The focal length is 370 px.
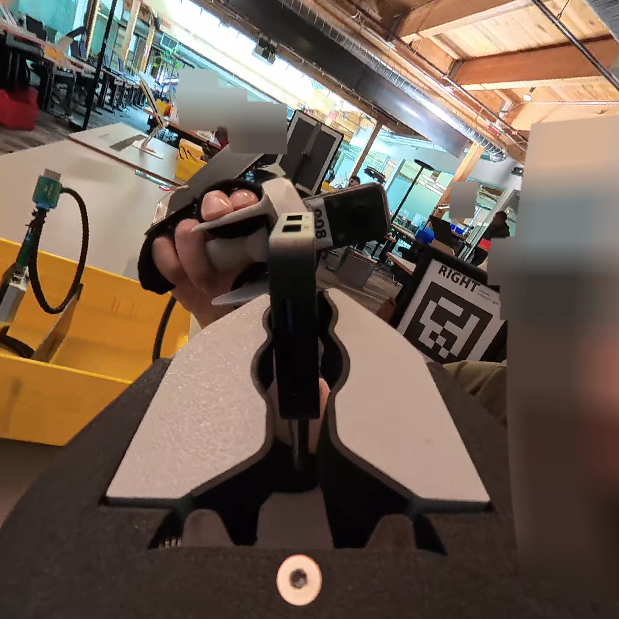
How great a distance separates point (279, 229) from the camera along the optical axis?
11.4 cm

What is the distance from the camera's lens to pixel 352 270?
4.640 m

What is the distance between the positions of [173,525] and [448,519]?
4.6 centimetres

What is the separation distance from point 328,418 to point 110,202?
1279mm

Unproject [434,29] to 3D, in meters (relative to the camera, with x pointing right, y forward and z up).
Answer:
(1.499, 4.607, 3.386)

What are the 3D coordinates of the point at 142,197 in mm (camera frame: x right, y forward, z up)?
(-610, 1341, 404)

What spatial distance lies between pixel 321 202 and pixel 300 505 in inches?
13.43

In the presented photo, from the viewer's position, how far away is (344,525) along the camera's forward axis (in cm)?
42.4

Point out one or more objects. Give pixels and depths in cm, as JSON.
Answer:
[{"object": "switch", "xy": [291, 309], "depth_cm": 10.8}]

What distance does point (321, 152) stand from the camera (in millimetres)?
1788

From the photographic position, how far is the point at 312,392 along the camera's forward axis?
0.118 metres

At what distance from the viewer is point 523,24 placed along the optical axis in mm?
4383

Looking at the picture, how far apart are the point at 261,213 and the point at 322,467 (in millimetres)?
151

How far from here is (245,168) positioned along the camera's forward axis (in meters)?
0.703

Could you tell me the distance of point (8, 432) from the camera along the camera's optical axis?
32.7 centimetres
